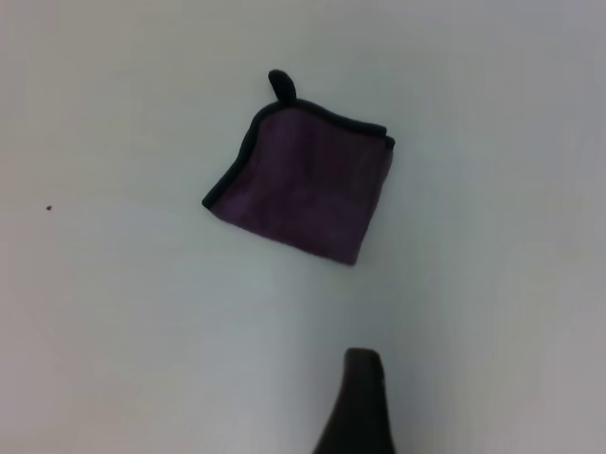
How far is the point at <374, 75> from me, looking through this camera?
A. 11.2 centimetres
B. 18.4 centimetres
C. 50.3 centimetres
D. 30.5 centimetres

C

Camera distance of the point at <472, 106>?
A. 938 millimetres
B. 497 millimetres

B

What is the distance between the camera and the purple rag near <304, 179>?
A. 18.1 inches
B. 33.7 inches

A

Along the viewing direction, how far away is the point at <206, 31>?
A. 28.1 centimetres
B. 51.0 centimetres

B

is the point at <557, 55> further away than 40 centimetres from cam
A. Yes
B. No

A

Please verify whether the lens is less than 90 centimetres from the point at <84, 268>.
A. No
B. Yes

B

